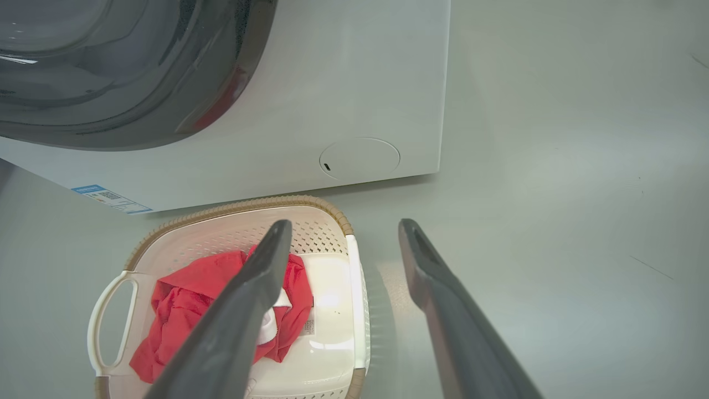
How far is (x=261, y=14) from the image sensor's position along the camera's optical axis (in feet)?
0.586

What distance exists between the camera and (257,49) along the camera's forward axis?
0.202 metres

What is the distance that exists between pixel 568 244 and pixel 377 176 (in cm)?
26.0

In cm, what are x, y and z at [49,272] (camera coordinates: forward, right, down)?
(59.8, -70.9, 12.2)

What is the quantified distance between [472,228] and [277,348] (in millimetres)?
300

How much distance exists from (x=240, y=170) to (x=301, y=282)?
0.583 feet

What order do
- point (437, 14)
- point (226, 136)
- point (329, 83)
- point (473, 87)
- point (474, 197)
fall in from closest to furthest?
point (437, 14), point (329, 83), point (226, 136), point (474, 197), point (473, 87)

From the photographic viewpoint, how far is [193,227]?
333mm

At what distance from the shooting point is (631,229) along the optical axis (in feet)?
1.060

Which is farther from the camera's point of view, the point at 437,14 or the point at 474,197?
the point at 474,197

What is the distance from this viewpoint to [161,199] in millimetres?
462

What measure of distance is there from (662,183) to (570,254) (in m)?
0.159

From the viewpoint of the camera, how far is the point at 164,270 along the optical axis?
348mm

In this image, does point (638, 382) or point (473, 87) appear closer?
point (638, 382)

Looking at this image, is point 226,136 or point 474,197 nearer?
point 226,136

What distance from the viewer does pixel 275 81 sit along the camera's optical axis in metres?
0.253

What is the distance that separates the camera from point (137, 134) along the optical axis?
259 mm

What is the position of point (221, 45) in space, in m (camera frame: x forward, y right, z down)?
(0.194, -0.096, -0.126)

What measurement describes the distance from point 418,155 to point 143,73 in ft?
0.960

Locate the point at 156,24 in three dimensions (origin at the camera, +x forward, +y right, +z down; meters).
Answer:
(0.184, -0.139, -0.137)

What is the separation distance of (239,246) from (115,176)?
220 mm

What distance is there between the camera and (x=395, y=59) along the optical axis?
23.6 centimetres

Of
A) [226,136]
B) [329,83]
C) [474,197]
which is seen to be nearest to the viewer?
[329,83]
